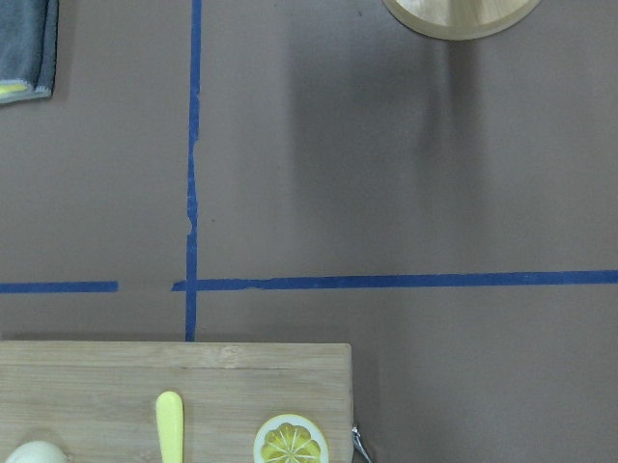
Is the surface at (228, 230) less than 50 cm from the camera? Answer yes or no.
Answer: yes
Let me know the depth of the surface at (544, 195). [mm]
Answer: I'd say 352 mm.
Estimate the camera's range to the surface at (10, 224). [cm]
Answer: Looks like 43.6 cm.
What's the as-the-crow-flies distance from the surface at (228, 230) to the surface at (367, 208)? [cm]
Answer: Roughly 12.3 cm in a straight line.
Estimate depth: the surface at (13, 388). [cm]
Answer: 40.2 cm, roughly.
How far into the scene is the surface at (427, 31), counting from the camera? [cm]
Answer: Close to 37.8 cm.
